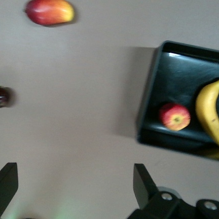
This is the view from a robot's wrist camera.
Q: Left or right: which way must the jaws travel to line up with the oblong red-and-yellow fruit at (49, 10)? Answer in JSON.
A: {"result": "left"}
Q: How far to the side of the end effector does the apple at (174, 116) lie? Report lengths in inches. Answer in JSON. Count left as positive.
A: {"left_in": -8.7}
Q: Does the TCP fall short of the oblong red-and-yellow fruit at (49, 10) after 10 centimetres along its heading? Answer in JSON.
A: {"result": true}
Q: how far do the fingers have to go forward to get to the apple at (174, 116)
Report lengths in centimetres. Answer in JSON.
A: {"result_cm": 31.5}
